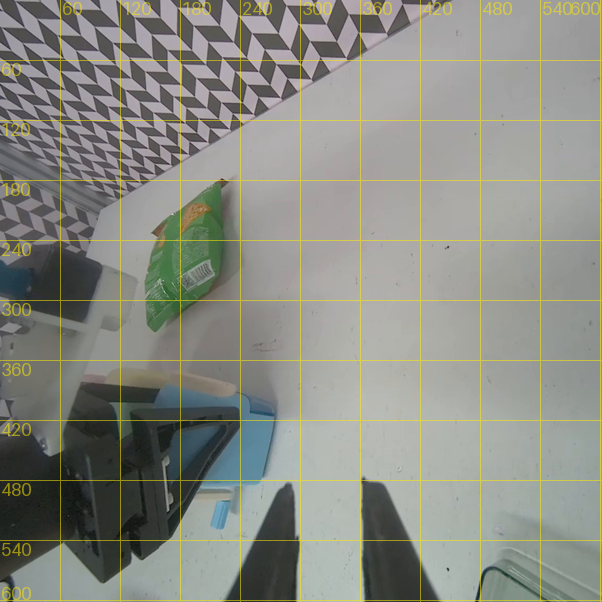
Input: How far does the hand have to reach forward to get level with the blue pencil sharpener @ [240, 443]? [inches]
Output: 4.7
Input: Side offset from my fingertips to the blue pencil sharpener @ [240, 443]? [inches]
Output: left: 1.9
